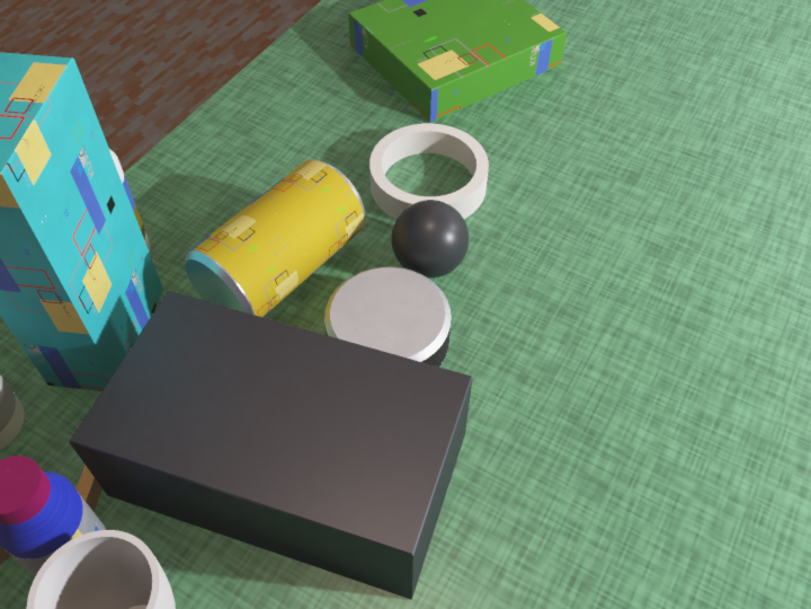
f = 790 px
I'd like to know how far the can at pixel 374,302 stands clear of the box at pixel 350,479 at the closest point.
About 1.1 centimetres
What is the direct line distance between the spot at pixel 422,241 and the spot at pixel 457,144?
About 14.1 centimetres
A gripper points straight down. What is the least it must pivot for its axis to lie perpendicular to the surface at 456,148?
About 90 deg
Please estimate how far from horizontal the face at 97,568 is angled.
About 85 deg
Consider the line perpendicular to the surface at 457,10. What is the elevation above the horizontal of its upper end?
About 90 deg
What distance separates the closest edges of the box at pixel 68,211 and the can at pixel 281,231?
About 2.6 centimetres
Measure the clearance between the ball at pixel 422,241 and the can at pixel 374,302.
About 0.6 centimetres
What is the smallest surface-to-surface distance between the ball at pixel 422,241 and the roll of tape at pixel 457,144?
About 1.0 centimetres
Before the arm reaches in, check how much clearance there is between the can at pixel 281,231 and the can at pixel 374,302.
About 2.7 centimetres
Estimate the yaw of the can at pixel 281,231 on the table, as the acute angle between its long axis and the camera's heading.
About 39 deg
